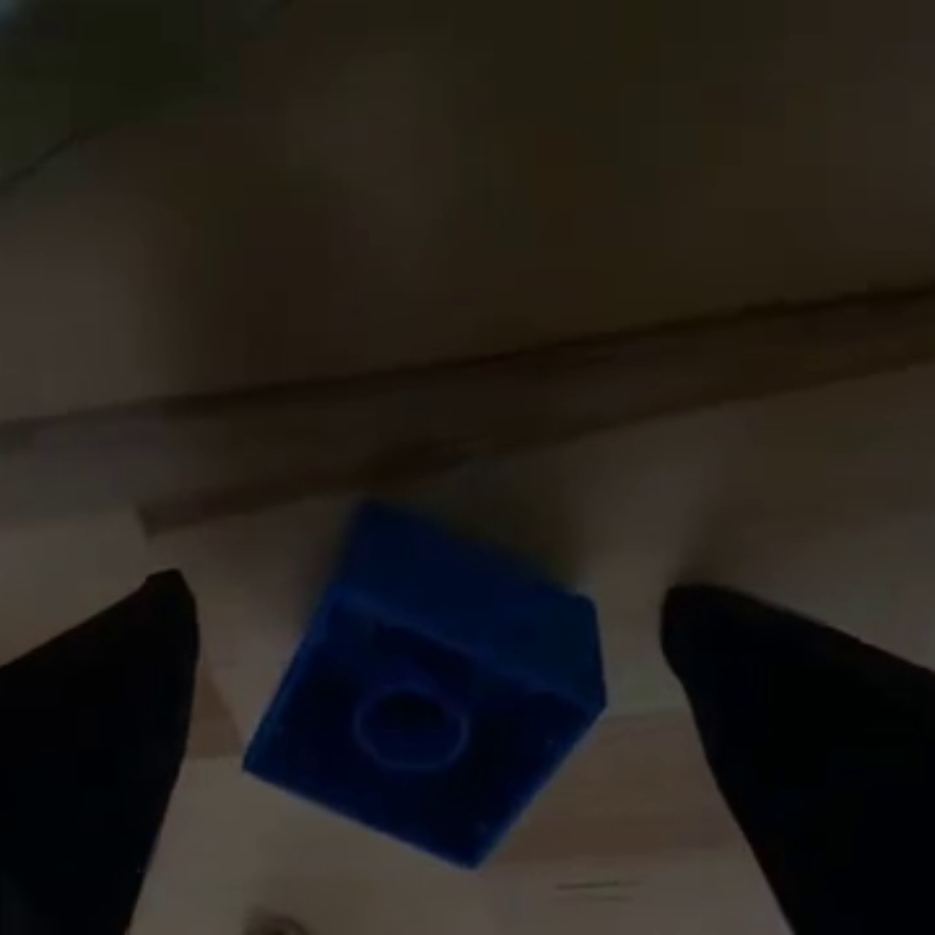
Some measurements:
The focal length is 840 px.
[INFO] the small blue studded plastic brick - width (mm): 33
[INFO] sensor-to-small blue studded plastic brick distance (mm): 94
